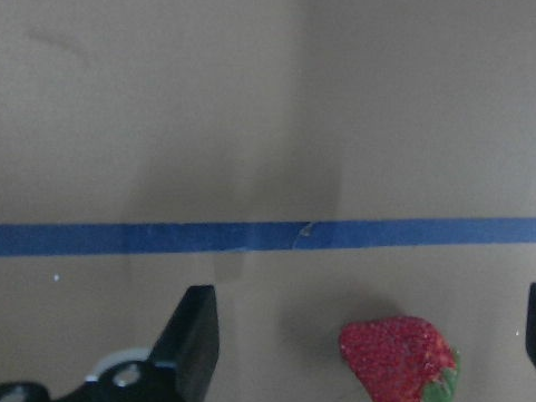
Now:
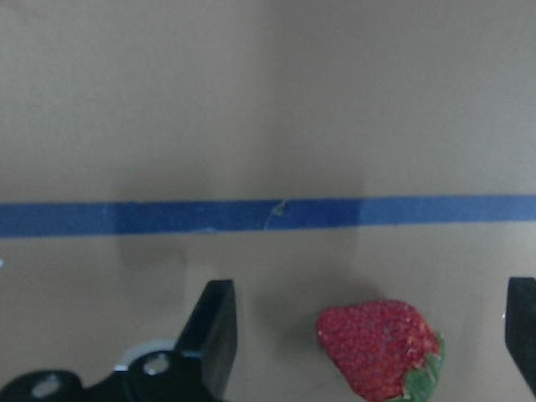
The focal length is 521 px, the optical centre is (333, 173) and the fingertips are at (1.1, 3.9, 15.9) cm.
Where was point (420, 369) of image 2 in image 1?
[437, 382]
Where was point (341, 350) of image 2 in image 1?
[363, 363]
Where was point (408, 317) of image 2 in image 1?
[426, 334]
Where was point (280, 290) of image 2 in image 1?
[305, 305]
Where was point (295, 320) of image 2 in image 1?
[320, 334]
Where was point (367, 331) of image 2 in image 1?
[387, 346]
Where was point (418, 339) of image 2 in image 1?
[435, 354]
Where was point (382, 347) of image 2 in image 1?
[401, 362]
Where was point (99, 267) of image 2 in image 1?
[141, 282]
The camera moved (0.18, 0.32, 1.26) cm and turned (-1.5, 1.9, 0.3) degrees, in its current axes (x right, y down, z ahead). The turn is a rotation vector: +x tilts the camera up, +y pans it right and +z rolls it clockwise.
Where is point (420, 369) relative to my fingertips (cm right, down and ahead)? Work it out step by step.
Match in image 1: (437, 382)
Lens distortion: small
Without the rotation = (437, 382) rotated by (1.5, -1.9, -0.3) degrees = (419, 365)
Parallax in y = 365 − 369 = -4 px, too small to triangulate
Depth ≈ 15.2 cm
Right of the camera = (x − centre x) × depth ÷ focal length = (420 − 333) × 15.2 ÷ 521 = 2.5 cm
Down from the camera = (y − centre y) × depth ÷ focal length = (369 − 173) × 15.2 ÷ 521 = 5.7 cm
From the fingertips = (right, down, depth) − fingertips = (2.5, 5.7, 15.2) − (1.1, 3.9, 15.9) = (1.4, 1.8, -0.7) cm
Between the fingers? maybe
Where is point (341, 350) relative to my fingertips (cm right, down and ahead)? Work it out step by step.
Match in image 1: (363, 363)
Lens distortion: small
Without the rotation = (363, 363) rotated by (1.5, -1.9, -0.3) degrees = (346, 347)
Parallax in x = 346 − 341 = 5 px, too small to triangulate
Depth ≈ 15.9 cm
Right of the camera = (x − centre x) × depth ÷ focal length = (341 − 333) × 15.9 ÷ 521 = 0.2 cm
Down from the camera = (y − centre y) × depth ÷ focal length = (350 − 173) × 15.9 ÷ 521 = 5.4 cm
From the fingertips = (right, down, depth) − fingertips = (0.2, 5.4, 15.9) − (1.1, 3.9, 15.9) = (-0.9, 1.5, 0.0) cm
Between the fingers? maybe
